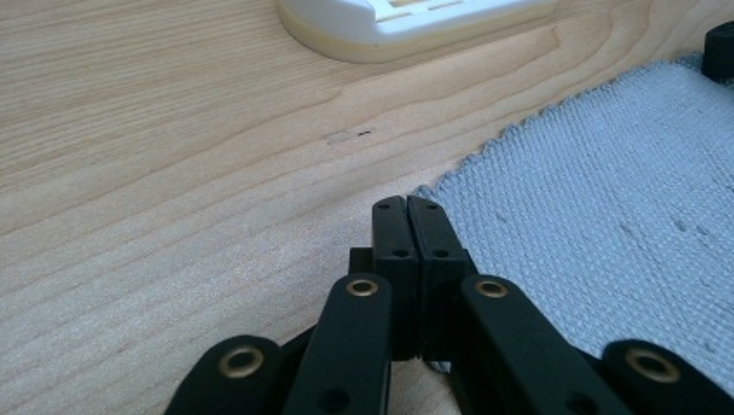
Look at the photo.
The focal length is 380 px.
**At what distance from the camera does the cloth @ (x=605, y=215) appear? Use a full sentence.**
The distance between the camera and the cloth @ (x=605, y=215) comes out to 0.138 meters.

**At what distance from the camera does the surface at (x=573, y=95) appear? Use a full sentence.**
The distance between the camera and the surface at (x=573, y=95) comes out to 0.173 meters.

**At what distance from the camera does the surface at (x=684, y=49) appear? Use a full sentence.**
The distance between the camera and the surface at (x=684, y=49) comes out to 0.217 meters.

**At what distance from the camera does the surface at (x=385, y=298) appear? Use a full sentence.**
The distance between the camera and the surface at (x=385, y=298) comes out to 0.069 meters.

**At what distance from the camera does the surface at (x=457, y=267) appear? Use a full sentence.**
The distance between the camera and the surface at (x=457, y=267) comes out to 0.078 meters.

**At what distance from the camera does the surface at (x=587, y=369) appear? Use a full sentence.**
The distance between the camera and the surface at (x=587, y=369) comes out to 0.052 meters.

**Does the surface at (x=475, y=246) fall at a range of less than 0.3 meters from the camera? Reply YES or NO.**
YES

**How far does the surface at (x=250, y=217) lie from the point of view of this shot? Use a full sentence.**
The camera sees the surface at (x=250, y=217) at a depth of 0.112 meters.

